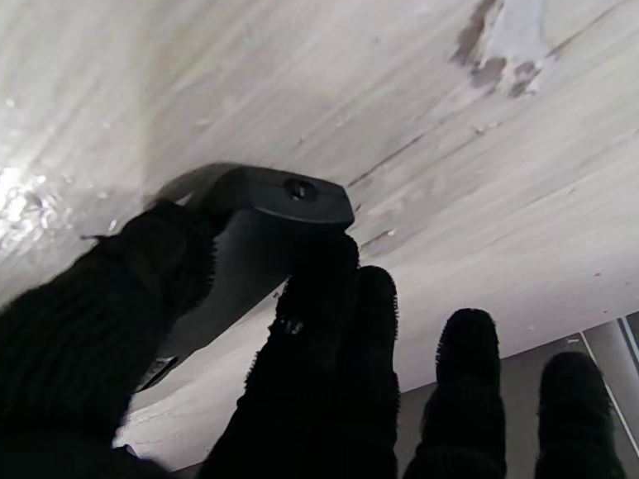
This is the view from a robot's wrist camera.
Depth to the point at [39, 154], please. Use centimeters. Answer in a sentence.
The distance between the lens and the point at [39, 154] is 8.6 centimeters.
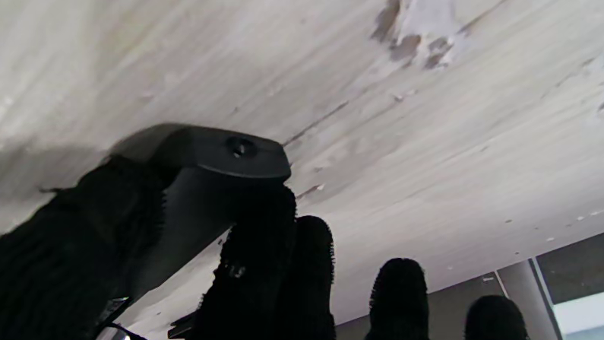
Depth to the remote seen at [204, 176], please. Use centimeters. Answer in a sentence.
The distance between the lens and the remote seen at [204, 176] is 10.1 centimeters.
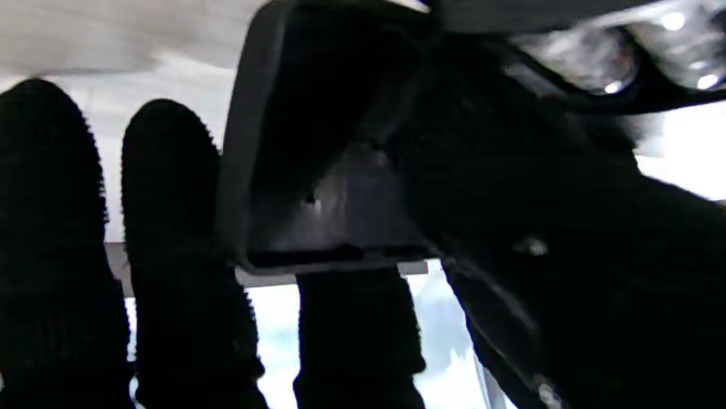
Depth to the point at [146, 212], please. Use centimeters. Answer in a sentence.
The distance between the lens and the point at [146, 212] is 9.7 centimeters.
